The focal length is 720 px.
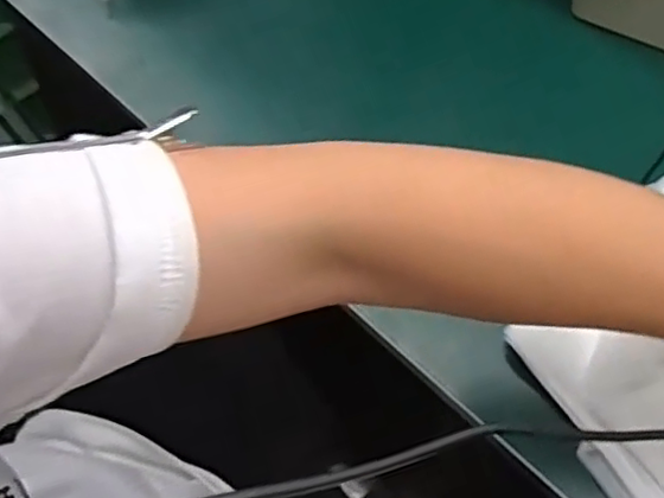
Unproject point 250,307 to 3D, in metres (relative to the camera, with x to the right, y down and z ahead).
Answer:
(-0.027, 0.020, 0.263)

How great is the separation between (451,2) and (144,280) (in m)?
0.46

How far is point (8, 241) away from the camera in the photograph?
0.22 m

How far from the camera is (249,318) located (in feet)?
0.88

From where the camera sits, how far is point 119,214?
226 millimetres

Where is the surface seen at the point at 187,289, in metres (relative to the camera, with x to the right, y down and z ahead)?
(-0.043, 0.013, 0.237)

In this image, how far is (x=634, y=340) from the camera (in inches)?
14.43

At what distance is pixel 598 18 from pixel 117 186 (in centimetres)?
40.4

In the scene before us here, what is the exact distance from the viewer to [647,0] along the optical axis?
468mm

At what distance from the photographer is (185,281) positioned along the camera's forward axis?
0.774 feet

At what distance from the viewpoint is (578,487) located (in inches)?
14.56

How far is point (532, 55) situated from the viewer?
55.8cm

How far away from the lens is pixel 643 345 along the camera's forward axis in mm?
364

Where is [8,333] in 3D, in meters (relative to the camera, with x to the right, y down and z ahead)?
(-0.089, 0.024, 0.222)
